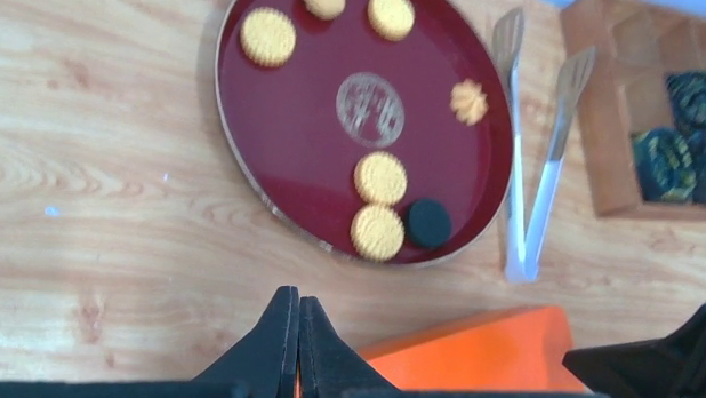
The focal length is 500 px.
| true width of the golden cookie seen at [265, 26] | 49 millimetres |
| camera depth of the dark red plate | 423 millimetres |
